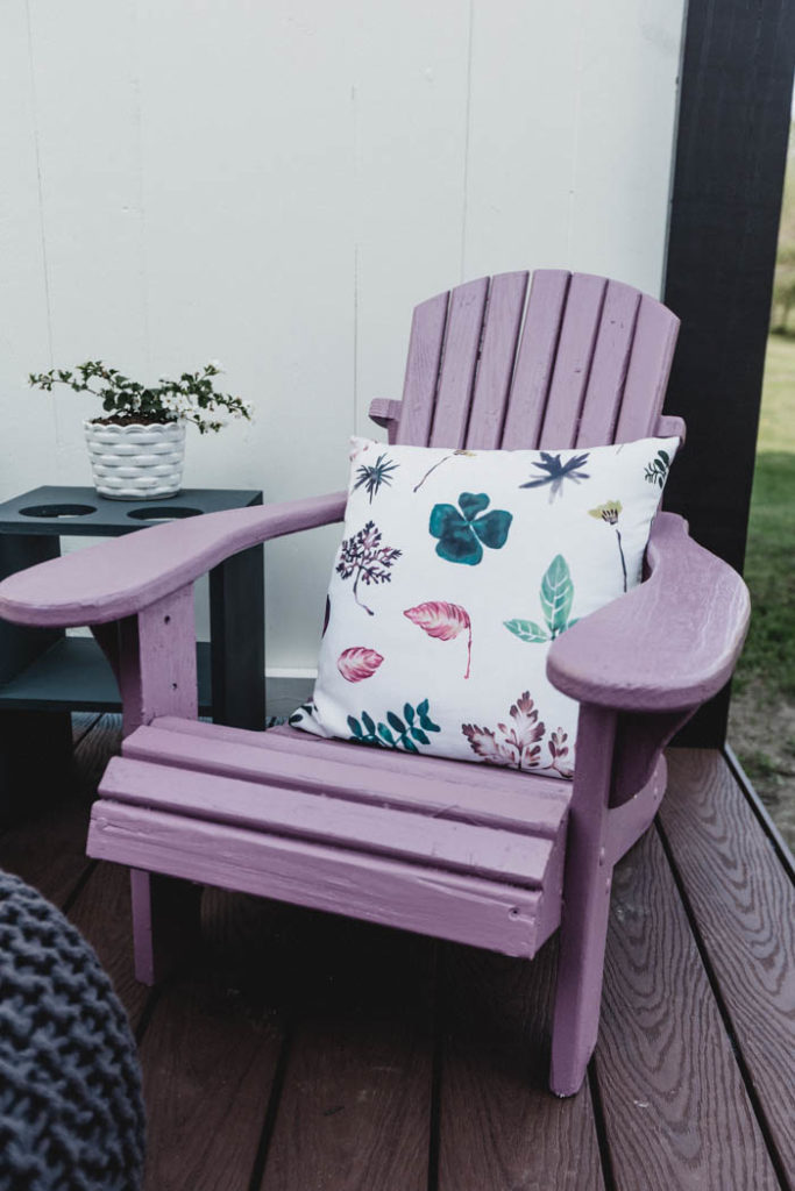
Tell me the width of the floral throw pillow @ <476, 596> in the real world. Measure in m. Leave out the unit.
0.415

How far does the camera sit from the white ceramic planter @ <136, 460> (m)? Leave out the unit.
2.501

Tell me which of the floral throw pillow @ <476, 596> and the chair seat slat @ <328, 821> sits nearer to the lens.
chair seat slat

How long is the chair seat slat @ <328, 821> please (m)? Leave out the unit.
0.504

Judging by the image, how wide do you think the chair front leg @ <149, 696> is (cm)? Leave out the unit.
9.4

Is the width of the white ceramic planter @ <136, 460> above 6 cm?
Yes.

